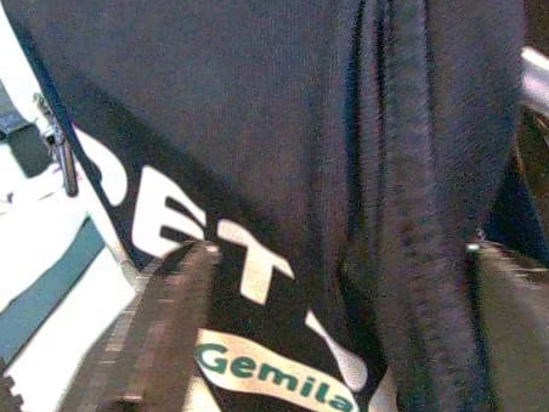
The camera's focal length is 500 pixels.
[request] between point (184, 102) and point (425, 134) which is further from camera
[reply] Point (184, 102)
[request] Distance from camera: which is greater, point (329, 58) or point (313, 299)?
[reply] Point (313, 299)
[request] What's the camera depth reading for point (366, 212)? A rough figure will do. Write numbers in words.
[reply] Four inches
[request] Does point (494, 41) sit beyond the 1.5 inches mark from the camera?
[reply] Yes
